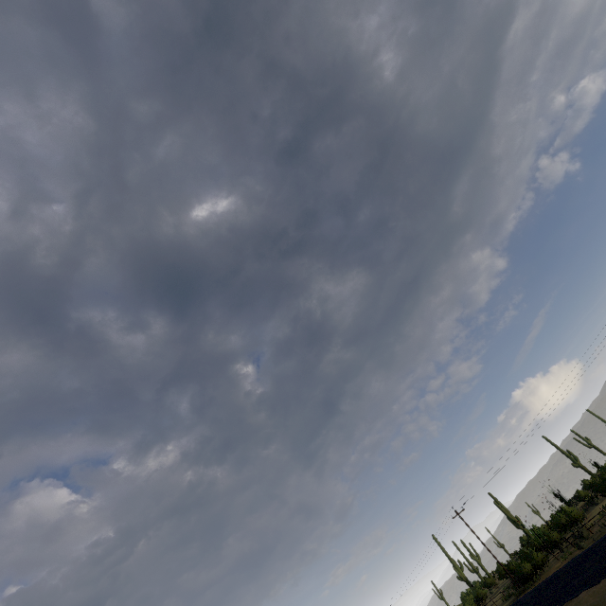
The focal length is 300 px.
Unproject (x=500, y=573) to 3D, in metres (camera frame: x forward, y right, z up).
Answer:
(45.44, 29.61, -40.54)

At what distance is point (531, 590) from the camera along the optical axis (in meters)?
27.0

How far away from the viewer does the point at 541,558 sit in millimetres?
29594

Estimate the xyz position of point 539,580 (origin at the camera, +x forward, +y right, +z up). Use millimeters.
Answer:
(28156, 21953, -25825)

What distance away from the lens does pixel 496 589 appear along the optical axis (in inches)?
1925

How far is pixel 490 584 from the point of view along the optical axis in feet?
172

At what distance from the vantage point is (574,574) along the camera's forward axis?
2022cm

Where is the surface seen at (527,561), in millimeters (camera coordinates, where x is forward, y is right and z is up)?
(29922, 22208, -25480)

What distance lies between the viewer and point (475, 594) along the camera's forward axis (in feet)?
158

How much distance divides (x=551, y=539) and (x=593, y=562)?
62.1 feet

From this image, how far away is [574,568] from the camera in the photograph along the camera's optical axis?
21453 mm

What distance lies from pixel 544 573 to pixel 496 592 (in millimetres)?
26942

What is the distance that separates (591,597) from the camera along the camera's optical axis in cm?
1509

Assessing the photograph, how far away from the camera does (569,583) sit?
19438mm
